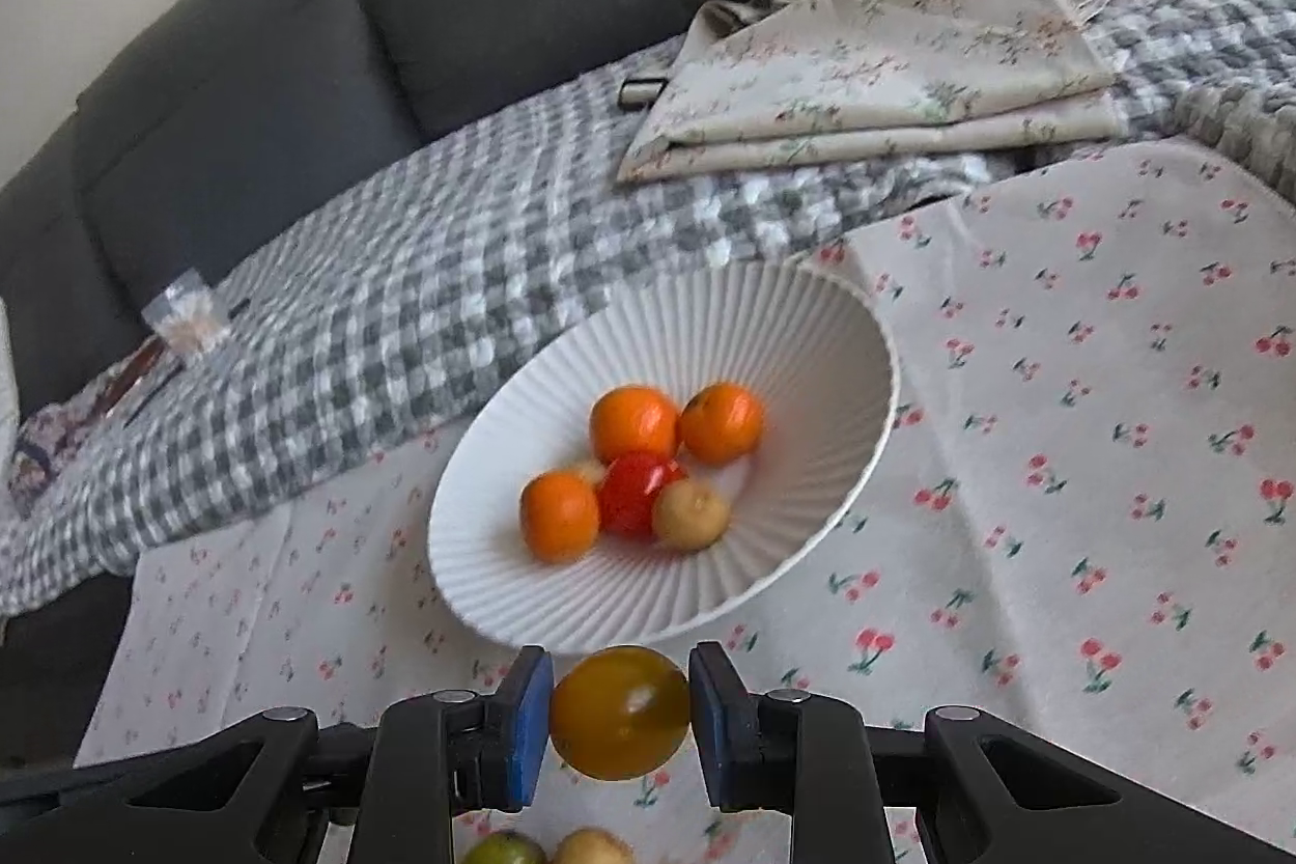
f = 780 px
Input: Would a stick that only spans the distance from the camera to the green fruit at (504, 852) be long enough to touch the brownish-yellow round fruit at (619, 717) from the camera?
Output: yes
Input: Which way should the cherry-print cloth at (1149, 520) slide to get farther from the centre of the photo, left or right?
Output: right
